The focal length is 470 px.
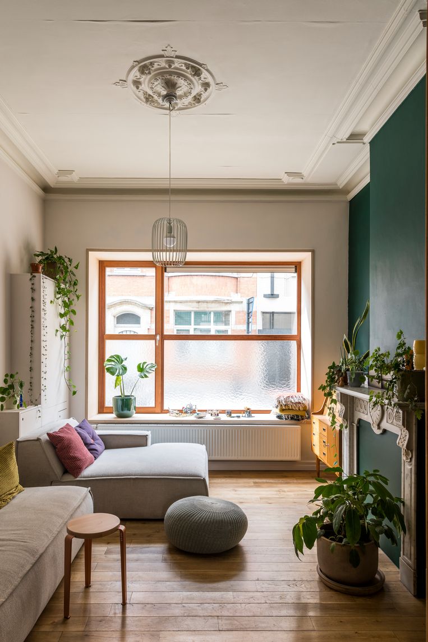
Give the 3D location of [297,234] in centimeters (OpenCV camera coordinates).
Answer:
(91, -94, 507)

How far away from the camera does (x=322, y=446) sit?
181 inches

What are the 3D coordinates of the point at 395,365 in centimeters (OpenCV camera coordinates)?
(104, 25, 267)

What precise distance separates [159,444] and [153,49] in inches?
131

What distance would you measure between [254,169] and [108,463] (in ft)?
9.87

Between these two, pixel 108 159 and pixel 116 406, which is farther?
pixel 116 406

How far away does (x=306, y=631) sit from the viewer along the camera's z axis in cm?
230

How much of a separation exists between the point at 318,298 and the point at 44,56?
135 inches

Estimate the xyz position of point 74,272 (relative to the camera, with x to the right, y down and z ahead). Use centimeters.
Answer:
(-150, -52, 502)

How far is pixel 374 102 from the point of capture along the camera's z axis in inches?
126

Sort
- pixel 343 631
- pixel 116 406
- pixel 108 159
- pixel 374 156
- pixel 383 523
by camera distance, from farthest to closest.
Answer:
pixel 116 406 > pixel 108 159 > pixel 374 156 > pixel 383 523 > pixel 343 631

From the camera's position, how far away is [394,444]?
2971mm

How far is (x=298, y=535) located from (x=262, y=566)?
1.47 feet

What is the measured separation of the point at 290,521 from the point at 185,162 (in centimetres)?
324

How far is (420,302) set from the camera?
2.67m

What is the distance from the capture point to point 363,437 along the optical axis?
355 cm

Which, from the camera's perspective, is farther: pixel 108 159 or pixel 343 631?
pixel 108 159

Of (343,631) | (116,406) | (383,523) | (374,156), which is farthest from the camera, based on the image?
(116,406)

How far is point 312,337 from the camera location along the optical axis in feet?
16.6

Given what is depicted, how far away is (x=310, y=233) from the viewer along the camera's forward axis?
507cm

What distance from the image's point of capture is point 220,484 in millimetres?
4609

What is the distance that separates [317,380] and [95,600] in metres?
3.17
